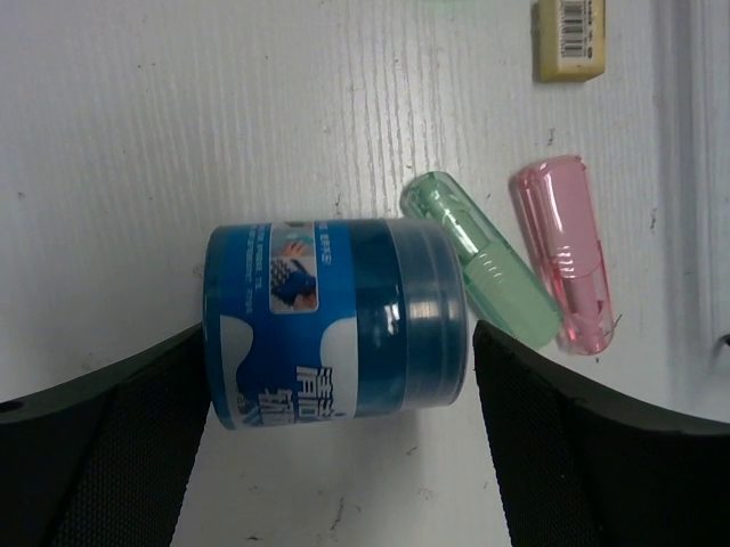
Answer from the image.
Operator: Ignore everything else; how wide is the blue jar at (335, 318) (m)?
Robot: about 0.069 m
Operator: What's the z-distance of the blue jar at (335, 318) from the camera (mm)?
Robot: about 114 mm
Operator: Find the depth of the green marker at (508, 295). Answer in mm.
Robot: about 177 mm
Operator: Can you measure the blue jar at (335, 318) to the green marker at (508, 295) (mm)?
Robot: about 90 mm
